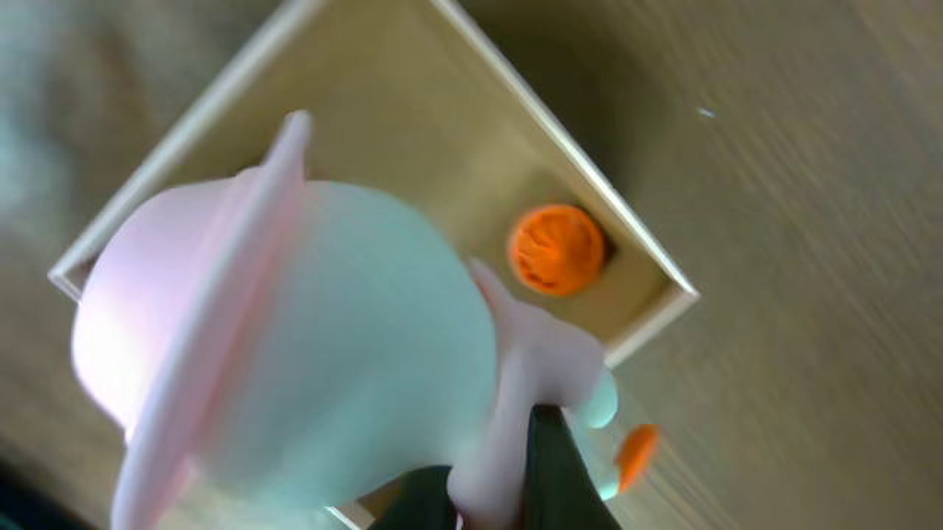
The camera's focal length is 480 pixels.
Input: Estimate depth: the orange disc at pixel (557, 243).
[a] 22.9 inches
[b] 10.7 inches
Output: [b]
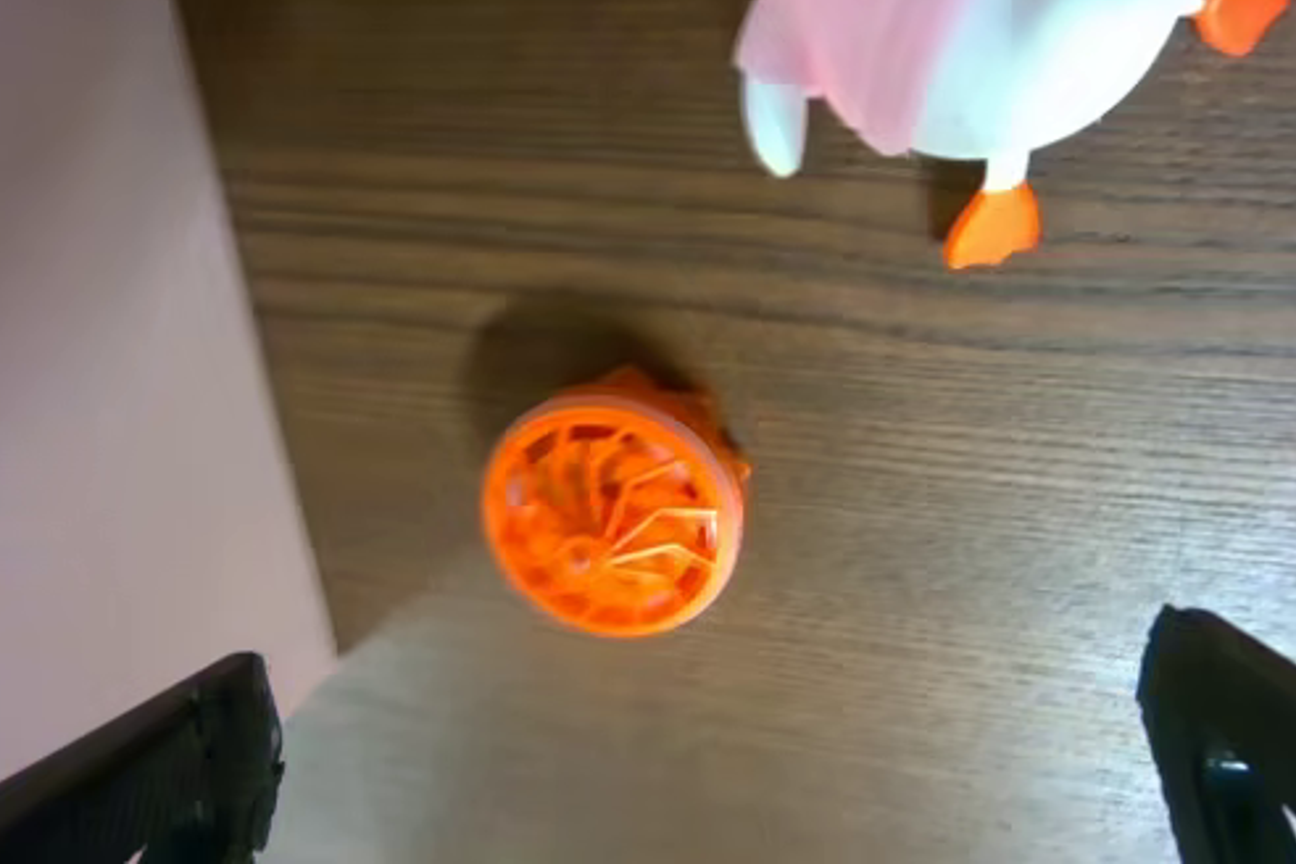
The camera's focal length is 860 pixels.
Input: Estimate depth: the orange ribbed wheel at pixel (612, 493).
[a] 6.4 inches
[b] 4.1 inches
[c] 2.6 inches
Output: [a]
